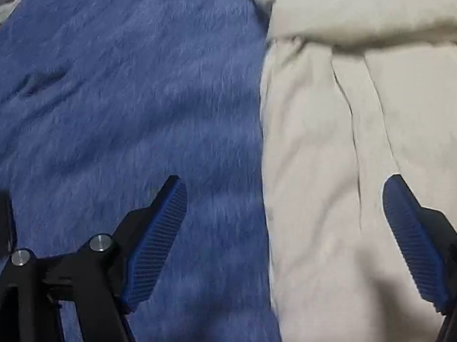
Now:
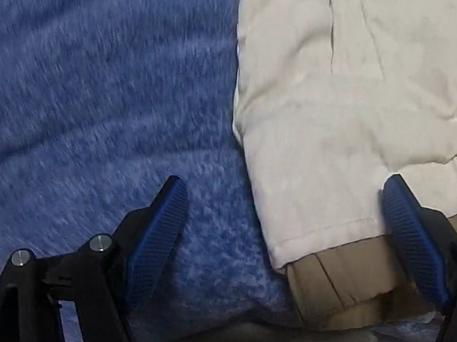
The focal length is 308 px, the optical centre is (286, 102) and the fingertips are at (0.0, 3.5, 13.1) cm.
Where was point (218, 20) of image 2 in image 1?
[243, 176]
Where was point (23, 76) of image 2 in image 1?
[62, 230]
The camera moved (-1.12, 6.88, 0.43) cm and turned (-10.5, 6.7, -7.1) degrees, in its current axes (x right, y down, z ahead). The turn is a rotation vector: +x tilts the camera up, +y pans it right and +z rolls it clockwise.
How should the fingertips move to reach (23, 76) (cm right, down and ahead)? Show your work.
Same point in image 1: (62, 230)
Lens distortion: too large to triangulate
Estimated depth: about 17.7 cm
Right of the camera: about -20.9 cm
Down from the camera: about -2.1 cm
From the fingertips = (right, down, depth) - fingertips = (-20.9, -2.1, 17.7) - (0.0, 3.5, 13.1) = (-20.9, -5.6, 4.6) cm
Between the fingers? no
